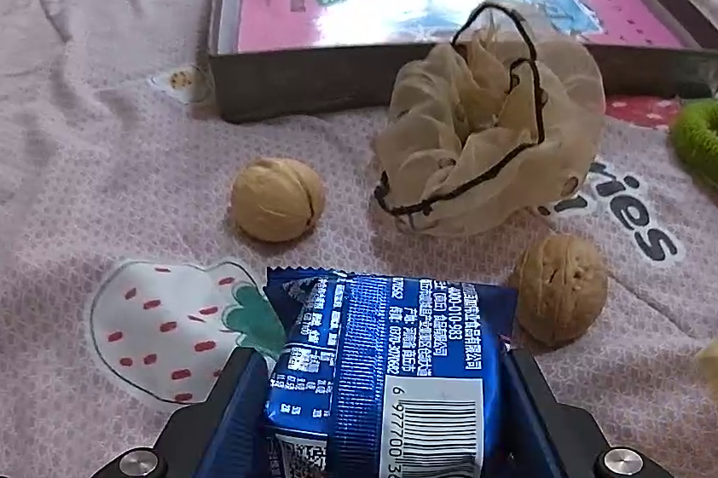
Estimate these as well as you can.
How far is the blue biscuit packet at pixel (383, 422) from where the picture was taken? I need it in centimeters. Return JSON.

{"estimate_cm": 10.5}

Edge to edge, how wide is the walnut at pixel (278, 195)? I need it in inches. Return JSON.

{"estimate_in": 1.3}

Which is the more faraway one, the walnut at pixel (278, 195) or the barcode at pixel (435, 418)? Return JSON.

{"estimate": "walnut"}

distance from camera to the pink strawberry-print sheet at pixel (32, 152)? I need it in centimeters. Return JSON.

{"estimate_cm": 20.3}

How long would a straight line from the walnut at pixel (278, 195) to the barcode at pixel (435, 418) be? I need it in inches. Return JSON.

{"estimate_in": 4.0}

